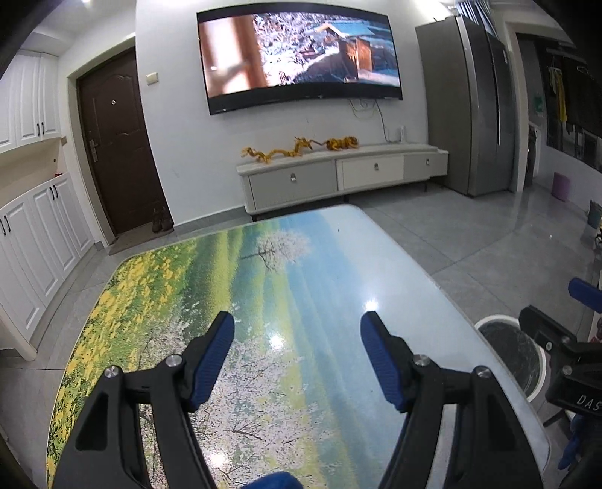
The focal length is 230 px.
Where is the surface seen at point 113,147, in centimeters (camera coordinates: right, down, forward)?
(-182.8, -104.8, 155.5)

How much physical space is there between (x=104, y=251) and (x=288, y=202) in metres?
1.921

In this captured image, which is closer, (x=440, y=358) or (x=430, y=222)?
(x=440, y=358)

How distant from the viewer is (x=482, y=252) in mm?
980

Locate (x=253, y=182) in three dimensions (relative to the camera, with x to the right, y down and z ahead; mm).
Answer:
(-274, -431, 1352)

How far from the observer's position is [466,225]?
1234 mm

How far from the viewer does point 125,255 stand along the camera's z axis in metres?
1.560

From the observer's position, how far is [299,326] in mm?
250

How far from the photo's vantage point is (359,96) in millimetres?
1432

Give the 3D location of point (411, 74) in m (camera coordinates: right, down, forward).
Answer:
(1.033, -1.635, 1.446)

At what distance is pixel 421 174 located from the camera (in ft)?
5.477

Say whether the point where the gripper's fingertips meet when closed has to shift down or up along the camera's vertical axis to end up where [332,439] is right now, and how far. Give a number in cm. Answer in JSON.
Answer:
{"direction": "down", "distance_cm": 11.5}

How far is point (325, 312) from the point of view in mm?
262

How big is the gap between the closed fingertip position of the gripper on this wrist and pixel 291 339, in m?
0.121

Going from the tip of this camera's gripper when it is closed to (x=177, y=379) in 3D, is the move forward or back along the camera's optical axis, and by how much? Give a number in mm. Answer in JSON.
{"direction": "back", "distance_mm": 66}

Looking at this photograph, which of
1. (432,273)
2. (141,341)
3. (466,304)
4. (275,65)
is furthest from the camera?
(275,65)

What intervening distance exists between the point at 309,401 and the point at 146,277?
1.224 ft

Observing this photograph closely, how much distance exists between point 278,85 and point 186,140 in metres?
0.731

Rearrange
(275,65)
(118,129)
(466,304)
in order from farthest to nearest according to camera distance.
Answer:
(118,129) > (275,65) > (466,304)

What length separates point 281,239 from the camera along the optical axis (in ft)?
1.373

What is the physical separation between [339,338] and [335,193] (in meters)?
1.438

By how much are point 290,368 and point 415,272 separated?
0.211 m

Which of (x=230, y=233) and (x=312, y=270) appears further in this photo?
(x=230, y=233)

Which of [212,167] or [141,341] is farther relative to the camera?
[212,167]

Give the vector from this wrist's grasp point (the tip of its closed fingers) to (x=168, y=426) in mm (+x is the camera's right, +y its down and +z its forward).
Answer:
(-35, 12, -88)

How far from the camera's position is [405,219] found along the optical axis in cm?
139.2

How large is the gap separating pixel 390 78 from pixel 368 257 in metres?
1.901
